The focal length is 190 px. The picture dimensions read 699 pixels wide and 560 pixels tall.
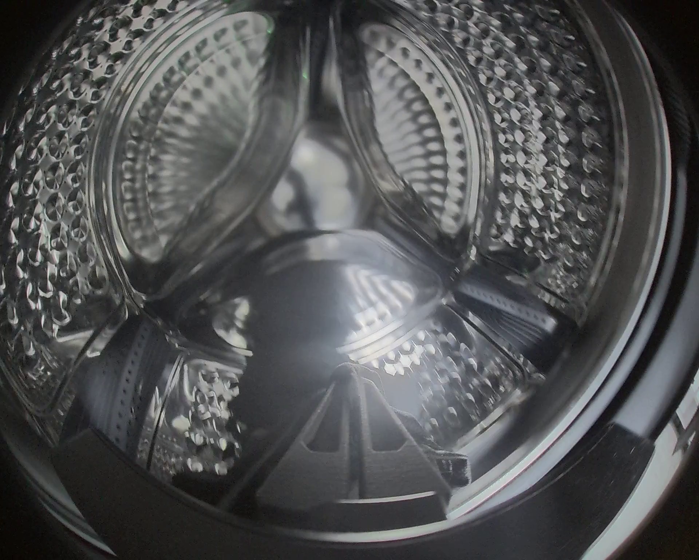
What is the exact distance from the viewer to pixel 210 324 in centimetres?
20.0

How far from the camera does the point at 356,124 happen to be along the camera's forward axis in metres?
0.14

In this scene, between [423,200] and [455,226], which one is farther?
[455,226]

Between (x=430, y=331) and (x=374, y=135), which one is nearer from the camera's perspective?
(x=374, y=135)

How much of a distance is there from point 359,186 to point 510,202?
0.698ft

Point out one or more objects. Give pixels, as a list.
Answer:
- drum [510, 146]

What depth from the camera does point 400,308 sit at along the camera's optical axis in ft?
0.95

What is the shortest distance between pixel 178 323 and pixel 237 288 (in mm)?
95

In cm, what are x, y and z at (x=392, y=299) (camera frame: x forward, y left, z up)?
(27.4, -6.4, -2.9)

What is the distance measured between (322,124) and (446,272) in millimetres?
251

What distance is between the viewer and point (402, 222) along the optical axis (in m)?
0.20

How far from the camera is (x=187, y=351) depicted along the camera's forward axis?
0.586 feet

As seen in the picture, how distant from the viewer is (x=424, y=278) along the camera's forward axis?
26.8 centimetres

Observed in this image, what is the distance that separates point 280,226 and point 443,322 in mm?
262

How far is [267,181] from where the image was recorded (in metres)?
0.14

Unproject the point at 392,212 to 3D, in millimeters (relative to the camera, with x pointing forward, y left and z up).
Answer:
(195, -46, 71)

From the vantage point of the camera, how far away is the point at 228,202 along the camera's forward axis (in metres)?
0.15

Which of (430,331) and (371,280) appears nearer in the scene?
(371,280)
